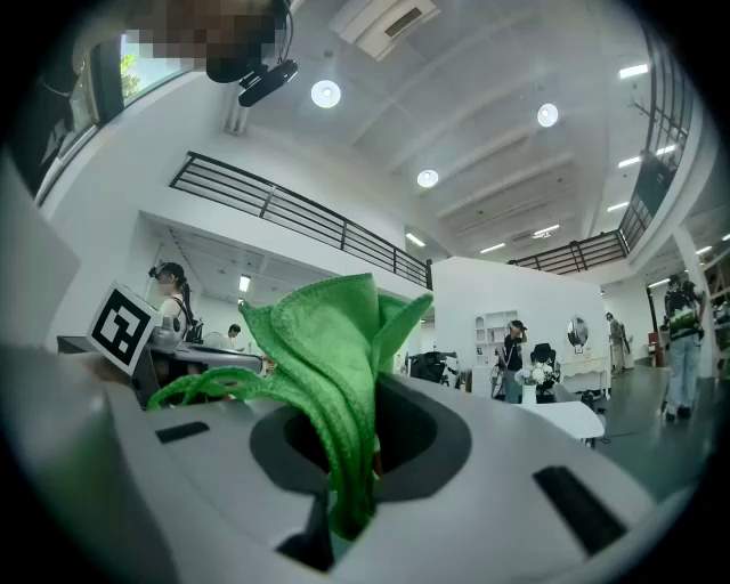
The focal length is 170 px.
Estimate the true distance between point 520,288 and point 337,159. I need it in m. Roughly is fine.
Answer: about 4.9 metres
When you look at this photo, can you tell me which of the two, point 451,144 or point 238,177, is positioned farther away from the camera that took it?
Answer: point 451,144
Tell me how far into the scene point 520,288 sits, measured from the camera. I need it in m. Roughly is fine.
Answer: about 2.8 metres
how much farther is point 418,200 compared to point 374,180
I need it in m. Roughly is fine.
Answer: about 1.1 metres
